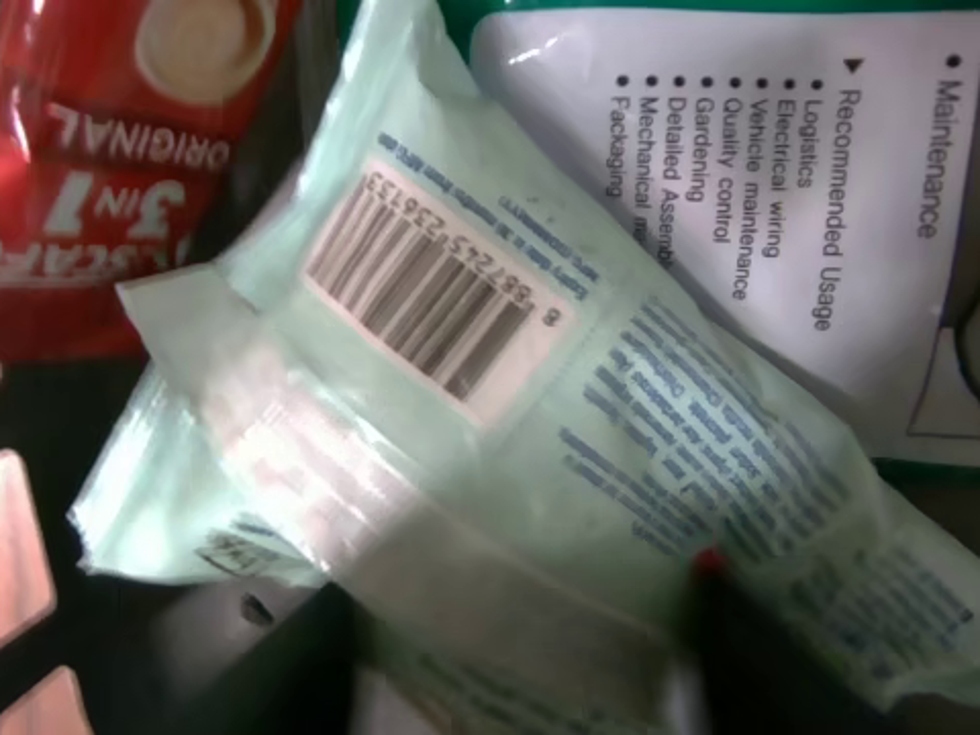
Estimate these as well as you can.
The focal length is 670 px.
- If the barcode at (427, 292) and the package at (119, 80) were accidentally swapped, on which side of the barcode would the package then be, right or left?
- right
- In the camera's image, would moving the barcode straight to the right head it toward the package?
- no
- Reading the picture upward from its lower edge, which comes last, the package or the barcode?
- the package
